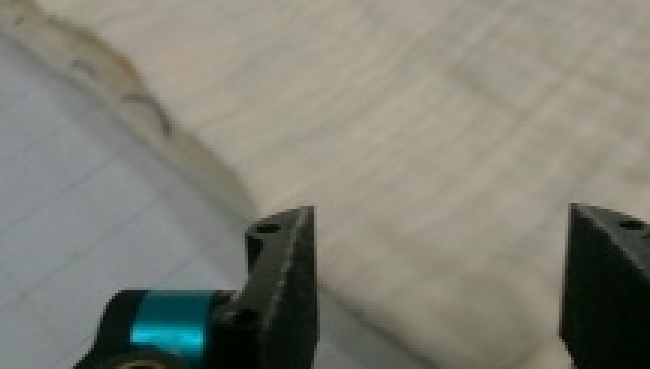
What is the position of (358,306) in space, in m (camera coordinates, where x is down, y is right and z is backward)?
(0.026, 0.007, -0.135)

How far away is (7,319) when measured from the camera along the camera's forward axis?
0.143 meters

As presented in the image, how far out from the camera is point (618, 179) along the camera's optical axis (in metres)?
0.149

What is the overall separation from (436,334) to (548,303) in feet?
0.080

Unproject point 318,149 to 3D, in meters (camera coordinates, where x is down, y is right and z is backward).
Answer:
(-0.008, -0.001, -0.164)

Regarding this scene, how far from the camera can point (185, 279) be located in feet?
0.473

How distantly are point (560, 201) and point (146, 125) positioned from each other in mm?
105

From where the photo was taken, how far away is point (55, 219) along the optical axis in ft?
0.520

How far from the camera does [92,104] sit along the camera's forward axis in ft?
0.599

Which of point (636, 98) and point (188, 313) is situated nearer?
point (188, 313)

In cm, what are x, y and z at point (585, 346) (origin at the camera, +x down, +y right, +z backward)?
(2.3, 3.7, -9.0)

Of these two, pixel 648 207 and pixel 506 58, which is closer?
pixel 648 207

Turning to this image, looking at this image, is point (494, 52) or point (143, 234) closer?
point (143, 234)

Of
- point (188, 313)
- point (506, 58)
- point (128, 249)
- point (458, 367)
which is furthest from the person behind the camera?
point (506, 58)

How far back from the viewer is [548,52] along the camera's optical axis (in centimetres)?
17.9

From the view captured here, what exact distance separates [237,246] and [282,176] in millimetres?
22

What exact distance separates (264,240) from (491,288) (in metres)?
0.063

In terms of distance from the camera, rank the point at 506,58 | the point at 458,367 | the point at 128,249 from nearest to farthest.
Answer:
the point at 458,367
the point at 128,249
the point at 506,58

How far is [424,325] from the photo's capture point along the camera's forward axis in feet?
0.430

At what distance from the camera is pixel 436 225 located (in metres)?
0.147

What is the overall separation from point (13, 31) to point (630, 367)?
195 mm

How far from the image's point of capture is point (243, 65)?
0.613 feet

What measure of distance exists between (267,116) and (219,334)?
0.355 ft
